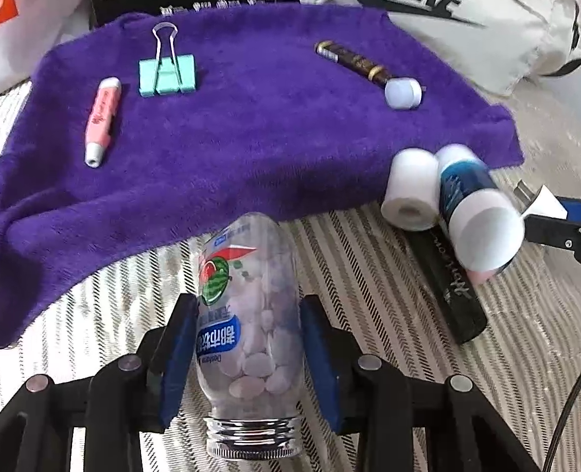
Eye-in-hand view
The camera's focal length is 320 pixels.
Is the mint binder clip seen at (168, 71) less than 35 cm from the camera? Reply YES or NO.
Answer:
YES
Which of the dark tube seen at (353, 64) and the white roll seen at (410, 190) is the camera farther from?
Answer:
the dark tube
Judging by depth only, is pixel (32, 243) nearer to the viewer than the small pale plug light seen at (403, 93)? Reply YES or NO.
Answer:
YES
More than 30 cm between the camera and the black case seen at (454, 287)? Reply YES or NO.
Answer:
NO
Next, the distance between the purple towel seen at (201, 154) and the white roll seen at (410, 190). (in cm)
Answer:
about 11.6 cm
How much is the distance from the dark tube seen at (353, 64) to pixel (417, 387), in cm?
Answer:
about 25.1 cm
